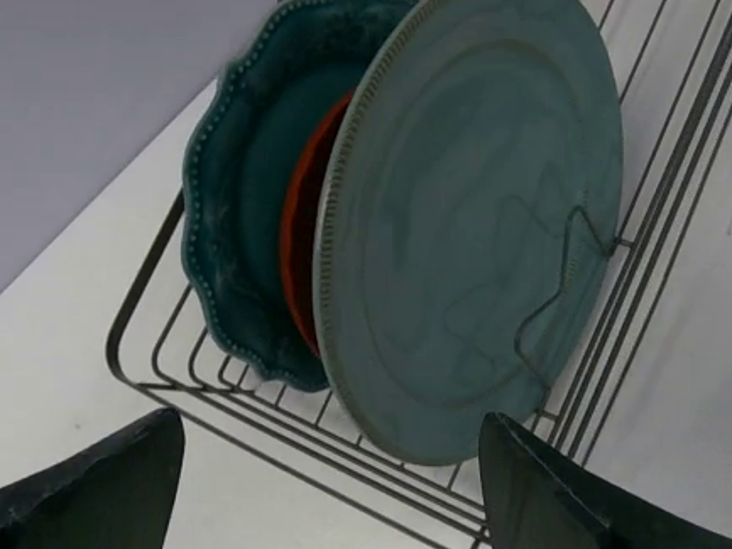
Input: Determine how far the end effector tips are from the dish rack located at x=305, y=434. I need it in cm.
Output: 28.7 cm
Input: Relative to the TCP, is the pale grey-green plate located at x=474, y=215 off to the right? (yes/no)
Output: Yes
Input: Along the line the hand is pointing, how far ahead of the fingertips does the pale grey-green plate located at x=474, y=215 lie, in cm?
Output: 15.3 cm
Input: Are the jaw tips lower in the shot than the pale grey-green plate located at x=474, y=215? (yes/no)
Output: Yes
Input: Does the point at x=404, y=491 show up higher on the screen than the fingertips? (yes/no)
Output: No
